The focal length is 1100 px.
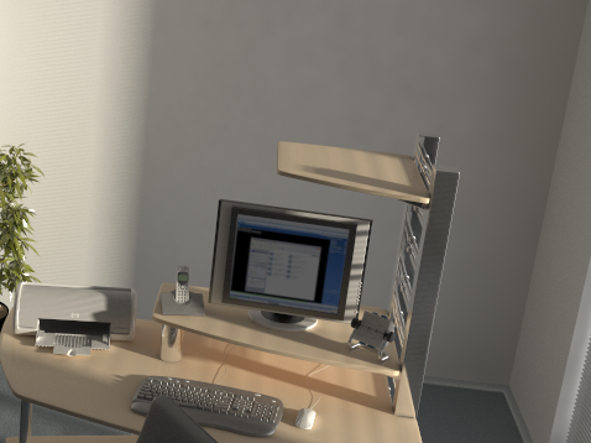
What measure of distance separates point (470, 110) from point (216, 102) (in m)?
1.19

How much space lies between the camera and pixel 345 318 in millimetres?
3781

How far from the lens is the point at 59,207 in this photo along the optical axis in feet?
17.6

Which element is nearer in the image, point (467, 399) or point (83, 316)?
point (83, 316)

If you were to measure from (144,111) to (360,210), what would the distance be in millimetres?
1149

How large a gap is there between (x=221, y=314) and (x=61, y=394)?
2.17 ft

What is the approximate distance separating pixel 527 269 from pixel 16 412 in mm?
2538

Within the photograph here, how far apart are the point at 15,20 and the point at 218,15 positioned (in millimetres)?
954

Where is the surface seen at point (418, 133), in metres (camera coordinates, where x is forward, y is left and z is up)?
(3.85, -0.42, 0.30)

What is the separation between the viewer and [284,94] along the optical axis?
5.20m

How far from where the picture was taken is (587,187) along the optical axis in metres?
4.75

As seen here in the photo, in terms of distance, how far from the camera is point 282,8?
16.6 ft

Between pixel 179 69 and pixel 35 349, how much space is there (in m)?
1.86

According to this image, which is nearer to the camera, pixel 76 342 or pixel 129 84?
pixel 76 342

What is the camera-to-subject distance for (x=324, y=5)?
200 inches

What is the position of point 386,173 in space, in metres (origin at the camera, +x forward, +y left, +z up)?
(3.62, -0.29, 0.15)

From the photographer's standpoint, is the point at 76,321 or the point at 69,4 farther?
the point at 69,4

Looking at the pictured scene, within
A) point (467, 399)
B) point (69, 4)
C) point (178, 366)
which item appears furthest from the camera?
point (467, 399)

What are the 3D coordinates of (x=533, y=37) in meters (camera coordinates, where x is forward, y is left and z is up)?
(5.13, -1.08, 0.83)

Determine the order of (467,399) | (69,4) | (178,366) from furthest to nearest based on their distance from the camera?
(467,399) > (69,4) > (178,366)

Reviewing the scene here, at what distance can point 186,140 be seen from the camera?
5.26 meters

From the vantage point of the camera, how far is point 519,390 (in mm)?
5437

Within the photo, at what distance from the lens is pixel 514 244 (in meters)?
5.42
